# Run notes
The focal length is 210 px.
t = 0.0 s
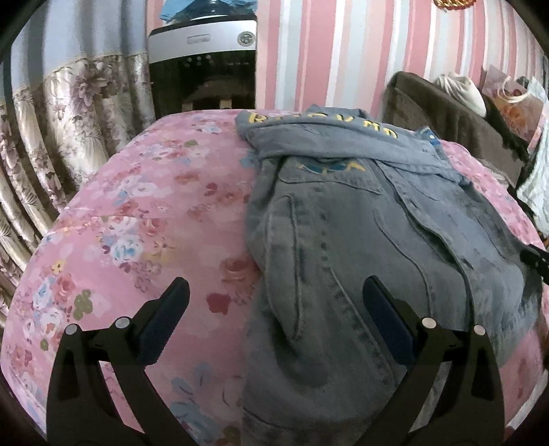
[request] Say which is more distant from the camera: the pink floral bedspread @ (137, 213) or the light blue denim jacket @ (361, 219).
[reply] the pink floral bedspread
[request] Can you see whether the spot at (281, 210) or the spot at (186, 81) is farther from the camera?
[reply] the spot at (186, 81)
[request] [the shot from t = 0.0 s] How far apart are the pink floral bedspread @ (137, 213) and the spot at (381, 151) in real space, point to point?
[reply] 34.5 cm
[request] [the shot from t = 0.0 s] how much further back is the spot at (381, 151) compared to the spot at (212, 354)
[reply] 17.4 cm
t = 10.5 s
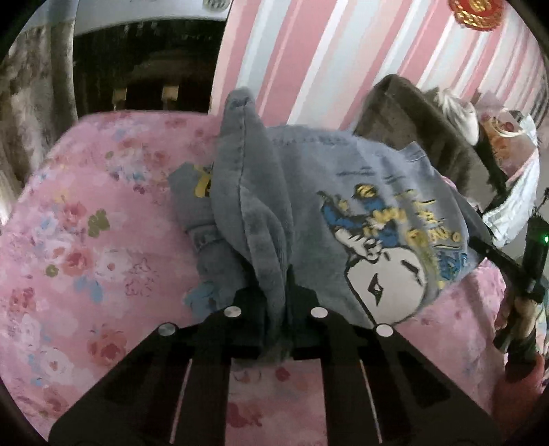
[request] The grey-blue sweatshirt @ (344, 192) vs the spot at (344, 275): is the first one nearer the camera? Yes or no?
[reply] no
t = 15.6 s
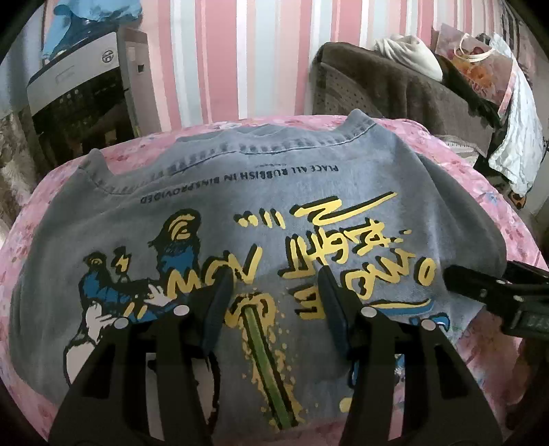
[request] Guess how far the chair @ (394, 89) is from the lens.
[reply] 41.4 cm
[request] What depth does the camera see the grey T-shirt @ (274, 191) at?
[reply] 15.9 cm
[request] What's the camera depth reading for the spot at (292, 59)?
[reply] 66.9 cm
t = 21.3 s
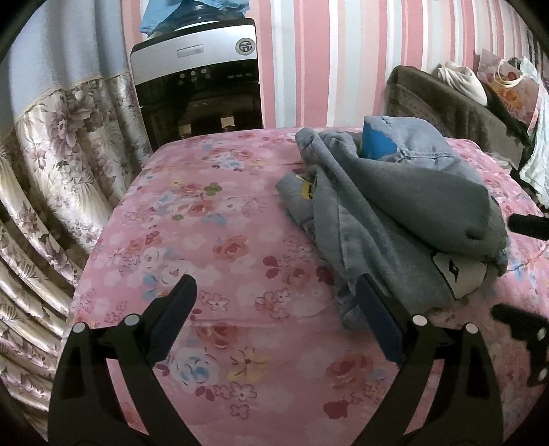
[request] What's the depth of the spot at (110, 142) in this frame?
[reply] 44.2 cm
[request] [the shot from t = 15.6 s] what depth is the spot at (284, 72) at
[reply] 70.7 cm
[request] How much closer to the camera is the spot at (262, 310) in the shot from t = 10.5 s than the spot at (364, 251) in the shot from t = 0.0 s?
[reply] 6.3 cm
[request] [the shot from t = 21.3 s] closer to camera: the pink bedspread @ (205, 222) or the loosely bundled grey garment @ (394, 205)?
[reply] the loosely bundled grey garment
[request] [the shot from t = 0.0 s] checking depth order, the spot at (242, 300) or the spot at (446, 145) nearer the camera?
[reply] the spot at (242, 300)
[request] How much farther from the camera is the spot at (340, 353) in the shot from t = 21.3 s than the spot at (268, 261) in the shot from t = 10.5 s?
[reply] 2.5 cm
